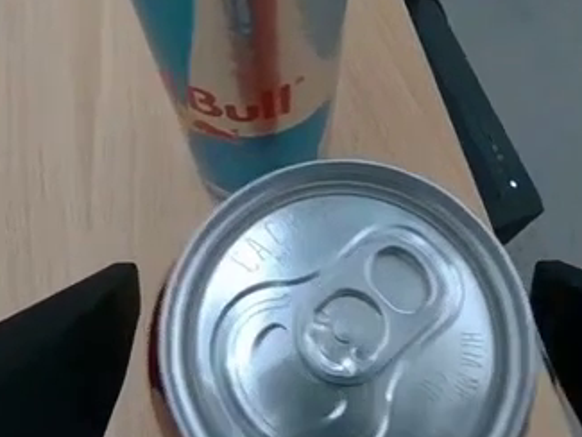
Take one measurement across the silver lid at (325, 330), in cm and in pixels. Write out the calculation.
Real size ≈ 5.4 cm
Edge pixels: (163, 330), (530, 330)
Size in the image = 530 − 163 = 367 px
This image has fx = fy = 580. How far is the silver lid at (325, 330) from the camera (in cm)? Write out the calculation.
Depth = focal length × real size ÷ size in the image = 580 × 5.4 ÷ 367 = 8.5 cm
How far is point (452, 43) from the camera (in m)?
0.912
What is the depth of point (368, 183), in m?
0.096
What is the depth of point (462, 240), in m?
0.092
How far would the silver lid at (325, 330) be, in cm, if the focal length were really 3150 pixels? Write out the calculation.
Depth = focal length × real size ÷ size in the image = 3150 × 5.4 ÷ 367 = 46.3 cm
